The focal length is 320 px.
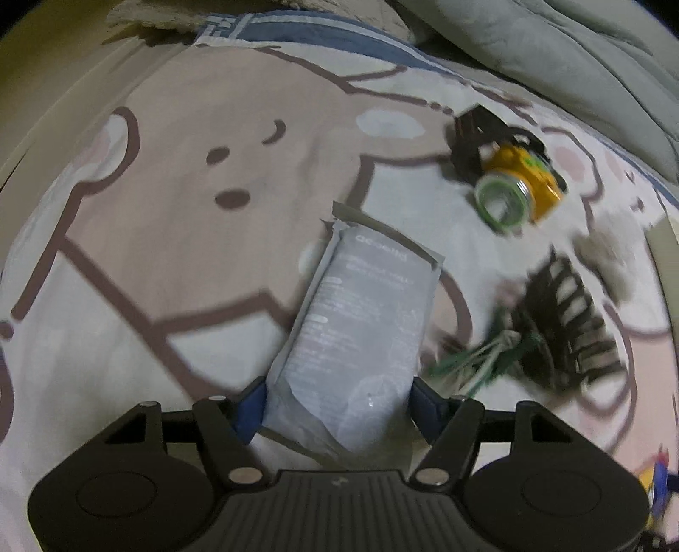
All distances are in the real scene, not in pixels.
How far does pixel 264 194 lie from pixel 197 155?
70mm

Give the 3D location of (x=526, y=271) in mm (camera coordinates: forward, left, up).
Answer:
(216, -145, 32)

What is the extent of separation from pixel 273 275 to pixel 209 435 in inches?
4.59

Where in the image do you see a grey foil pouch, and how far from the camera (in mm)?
(361,335), 145 mm

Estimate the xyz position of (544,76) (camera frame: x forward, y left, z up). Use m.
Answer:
(0.336, -0.341, 0.395)

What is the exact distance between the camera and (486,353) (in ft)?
0.583

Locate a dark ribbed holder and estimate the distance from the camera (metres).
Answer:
(564,322), 0.152 metres

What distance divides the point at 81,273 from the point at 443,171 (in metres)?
0.285

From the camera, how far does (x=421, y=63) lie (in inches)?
11.71

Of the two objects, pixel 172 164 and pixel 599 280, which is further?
pixel 599 280

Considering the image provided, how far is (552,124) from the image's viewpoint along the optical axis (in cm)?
27.0

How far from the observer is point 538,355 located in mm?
164

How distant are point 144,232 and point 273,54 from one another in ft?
0.850

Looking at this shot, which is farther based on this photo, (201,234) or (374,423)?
(201,234)

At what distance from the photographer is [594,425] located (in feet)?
0.546

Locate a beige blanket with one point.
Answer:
(169,16)

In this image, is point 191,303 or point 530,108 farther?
point 530,108

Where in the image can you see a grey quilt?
(551,46)

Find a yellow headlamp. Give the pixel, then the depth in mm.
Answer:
[515, 187], 198 mm

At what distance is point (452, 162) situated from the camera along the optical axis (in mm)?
237

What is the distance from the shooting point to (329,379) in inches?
5.34

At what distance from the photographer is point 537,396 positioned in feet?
0.569
